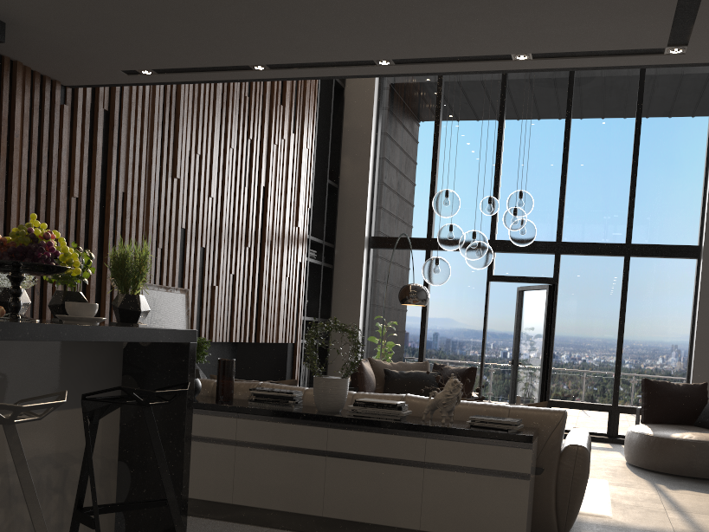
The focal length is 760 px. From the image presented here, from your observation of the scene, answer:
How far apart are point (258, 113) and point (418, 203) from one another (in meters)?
3.38

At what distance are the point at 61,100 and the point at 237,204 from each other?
2491 millimetres

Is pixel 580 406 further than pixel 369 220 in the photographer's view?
No

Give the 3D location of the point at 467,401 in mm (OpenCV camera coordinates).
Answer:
(688, 817, 4512)

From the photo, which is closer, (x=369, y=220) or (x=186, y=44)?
(x=186, y=44)

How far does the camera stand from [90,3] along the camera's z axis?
12.5 feet

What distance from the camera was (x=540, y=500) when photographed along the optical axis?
4.27m

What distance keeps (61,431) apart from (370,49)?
251 cm

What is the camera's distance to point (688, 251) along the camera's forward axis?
938cm

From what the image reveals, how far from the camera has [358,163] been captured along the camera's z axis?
1066 cm

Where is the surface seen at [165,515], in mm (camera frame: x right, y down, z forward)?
(-740, 974, 2878)

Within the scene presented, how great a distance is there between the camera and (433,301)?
410 inches

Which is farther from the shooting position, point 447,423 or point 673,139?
point 673,139

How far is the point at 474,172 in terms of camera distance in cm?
1042

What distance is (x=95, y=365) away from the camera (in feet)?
9.32

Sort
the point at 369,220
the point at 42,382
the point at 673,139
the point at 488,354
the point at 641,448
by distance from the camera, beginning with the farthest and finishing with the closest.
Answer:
the point at 488,354 > the point at 369,220 > the point at 673,139 > the point at 641,448 > the point at 42,382

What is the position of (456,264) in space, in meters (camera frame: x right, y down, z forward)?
(1.39, -0.01, 10.37)

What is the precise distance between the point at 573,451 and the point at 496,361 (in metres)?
23.6

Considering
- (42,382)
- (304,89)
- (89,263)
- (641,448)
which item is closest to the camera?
(42,382)

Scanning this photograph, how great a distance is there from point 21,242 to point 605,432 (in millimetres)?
8482

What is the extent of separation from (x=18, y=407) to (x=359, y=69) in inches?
123

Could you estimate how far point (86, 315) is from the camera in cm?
245

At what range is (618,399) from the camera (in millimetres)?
9434
